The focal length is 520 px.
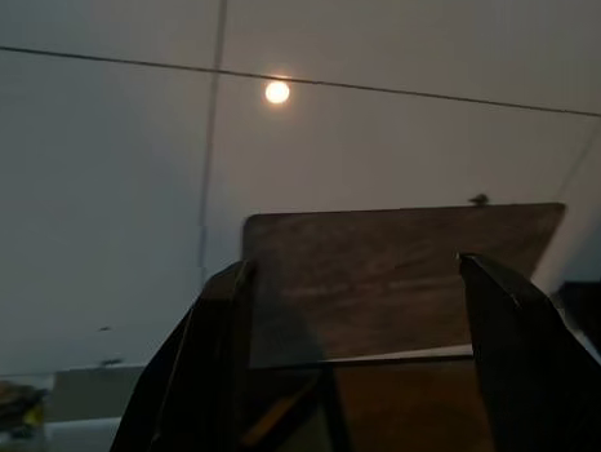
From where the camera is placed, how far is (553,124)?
0.758m

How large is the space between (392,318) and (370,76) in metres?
0.504

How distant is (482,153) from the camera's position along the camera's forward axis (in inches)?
30.06

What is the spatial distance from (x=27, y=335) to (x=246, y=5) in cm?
61.6

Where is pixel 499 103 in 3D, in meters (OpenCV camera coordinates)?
(0.282, -0.173, 0.717)

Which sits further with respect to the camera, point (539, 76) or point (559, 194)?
point (559, 194)

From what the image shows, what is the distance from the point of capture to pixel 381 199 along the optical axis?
0.782m

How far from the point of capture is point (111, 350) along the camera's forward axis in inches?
34.99

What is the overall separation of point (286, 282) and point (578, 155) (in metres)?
0.509

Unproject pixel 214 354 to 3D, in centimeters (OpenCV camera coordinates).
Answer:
(-1.3, 1.9, 7.9)

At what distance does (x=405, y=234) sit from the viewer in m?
0.838

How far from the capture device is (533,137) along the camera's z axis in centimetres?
76.4

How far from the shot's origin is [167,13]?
0.551 m

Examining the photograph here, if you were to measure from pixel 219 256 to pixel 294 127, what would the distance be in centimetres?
24.0

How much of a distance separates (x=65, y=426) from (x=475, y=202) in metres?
0.754

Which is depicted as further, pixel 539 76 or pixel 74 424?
pixel 74 424

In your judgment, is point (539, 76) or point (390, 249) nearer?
point (539, 76)

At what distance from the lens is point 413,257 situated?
879 millimetres

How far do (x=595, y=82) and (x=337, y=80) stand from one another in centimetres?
39.2

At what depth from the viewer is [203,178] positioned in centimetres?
70.4

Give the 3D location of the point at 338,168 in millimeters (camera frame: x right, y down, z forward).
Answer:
(54, -83, 733)
